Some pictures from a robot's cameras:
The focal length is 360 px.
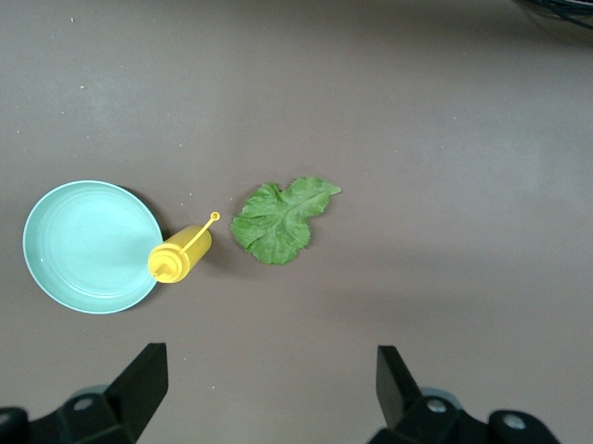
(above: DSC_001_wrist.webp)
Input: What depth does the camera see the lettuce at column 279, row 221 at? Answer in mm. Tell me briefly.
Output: 538 millimeters, roughly.
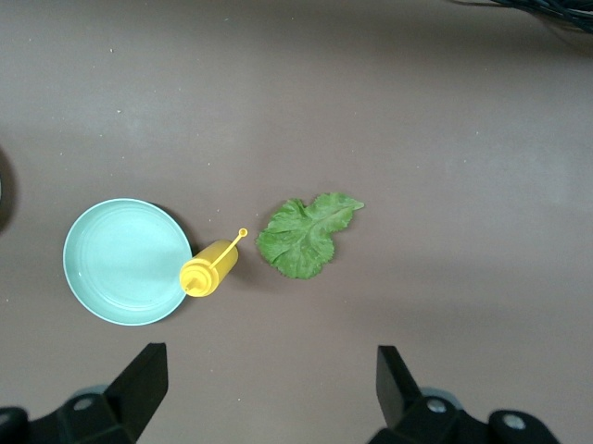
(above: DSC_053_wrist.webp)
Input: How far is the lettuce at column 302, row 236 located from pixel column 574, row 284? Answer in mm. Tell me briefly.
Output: ~445 millimeters
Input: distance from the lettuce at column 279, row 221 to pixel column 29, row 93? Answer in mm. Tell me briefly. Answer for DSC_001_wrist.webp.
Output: I get 397 millimeters.
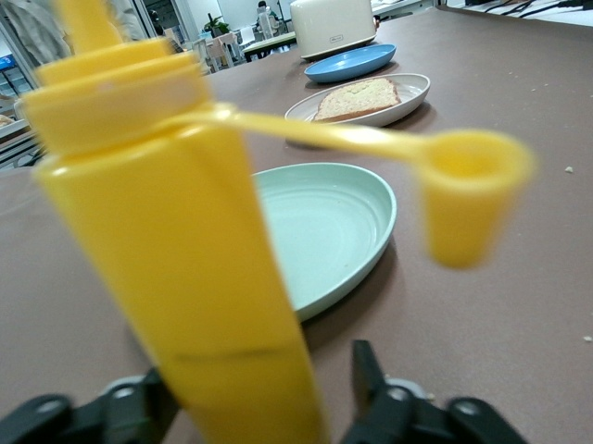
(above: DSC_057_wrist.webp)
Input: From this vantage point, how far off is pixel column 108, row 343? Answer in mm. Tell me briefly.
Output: About 237 millimeters from the camera.
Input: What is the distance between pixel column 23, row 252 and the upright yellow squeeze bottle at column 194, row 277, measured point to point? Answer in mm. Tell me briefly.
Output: Somewhere around 446 millimeters.
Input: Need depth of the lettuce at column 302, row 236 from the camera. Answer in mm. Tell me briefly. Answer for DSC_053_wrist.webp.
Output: It's about 552 millimeters away.
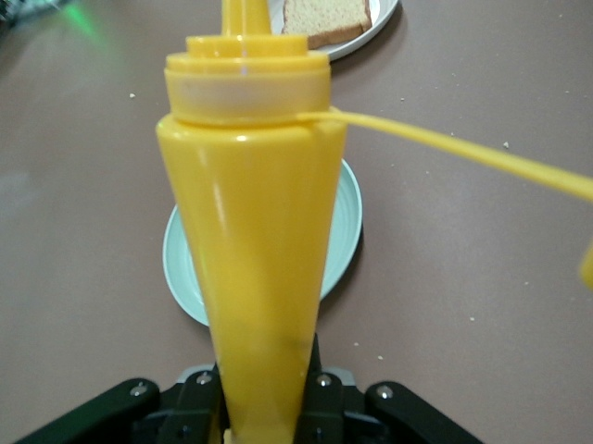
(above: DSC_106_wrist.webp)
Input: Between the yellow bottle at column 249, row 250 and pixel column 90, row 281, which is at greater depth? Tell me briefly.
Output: Pixel column 90, row 281.
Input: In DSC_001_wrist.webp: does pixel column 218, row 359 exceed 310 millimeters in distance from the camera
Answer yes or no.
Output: Yes.
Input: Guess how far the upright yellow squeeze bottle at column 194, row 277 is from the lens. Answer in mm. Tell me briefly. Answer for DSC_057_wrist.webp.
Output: The depth is 81 millimeters.
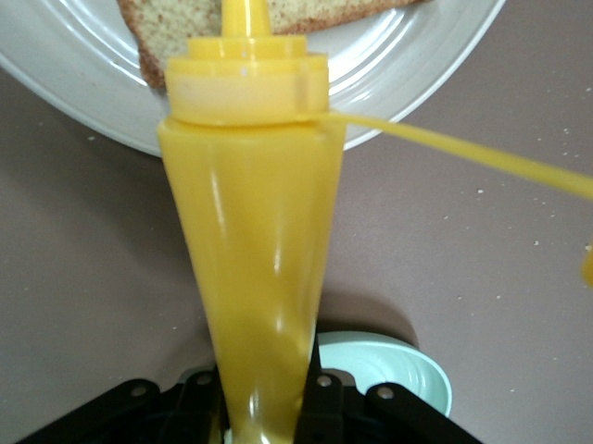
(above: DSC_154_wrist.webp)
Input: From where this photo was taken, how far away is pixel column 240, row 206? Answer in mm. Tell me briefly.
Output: I'd estimate 76 millimeters.
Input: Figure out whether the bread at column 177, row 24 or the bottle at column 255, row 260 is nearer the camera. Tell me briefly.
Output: It's the bottle.
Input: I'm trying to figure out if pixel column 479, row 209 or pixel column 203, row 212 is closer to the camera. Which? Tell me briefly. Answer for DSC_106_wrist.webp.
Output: The closer one is pixel column 203, row 212.
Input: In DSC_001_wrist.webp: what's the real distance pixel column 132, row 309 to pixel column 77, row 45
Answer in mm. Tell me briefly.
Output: About 391 millimeters.
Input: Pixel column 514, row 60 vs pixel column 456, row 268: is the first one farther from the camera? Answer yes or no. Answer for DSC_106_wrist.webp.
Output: Yes.
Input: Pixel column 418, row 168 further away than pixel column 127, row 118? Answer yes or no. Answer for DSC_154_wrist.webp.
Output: Yes.
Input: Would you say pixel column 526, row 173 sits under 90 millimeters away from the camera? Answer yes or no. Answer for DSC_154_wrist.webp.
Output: No.
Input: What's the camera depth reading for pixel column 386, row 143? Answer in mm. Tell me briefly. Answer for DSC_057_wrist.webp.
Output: The camera is 84 millimeters from pixel column 386, row 143.
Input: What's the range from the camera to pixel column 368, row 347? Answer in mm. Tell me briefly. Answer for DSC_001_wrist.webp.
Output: Maybe 588 millimeters.
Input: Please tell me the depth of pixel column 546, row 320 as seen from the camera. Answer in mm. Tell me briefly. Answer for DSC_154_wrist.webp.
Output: The camera is 284 millimeters from pixel column 546, row 320.
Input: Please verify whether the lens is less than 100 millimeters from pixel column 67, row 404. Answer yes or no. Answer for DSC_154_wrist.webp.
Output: No.
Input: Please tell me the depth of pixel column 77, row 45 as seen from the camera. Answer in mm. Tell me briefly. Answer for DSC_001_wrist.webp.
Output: 495 millimeters, roughly.
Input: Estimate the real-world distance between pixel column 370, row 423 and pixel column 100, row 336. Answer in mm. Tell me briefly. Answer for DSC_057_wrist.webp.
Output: Straight line: 221 millimeters.
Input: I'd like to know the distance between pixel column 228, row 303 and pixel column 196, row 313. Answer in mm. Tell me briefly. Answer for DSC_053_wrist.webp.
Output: I'd say 54 millimeters.
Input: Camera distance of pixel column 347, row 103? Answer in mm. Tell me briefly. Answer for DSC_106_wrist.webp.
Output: Somewhere near 391 millimeters.
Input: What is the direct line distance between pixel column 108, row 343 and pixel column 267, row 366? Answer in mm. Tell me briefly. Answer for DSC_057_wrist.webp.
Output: The distance is about 182 millimeters.
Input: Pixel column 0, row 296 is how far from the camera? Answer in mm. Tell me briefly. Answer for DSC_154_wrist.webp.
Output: That's 177 millimeters.
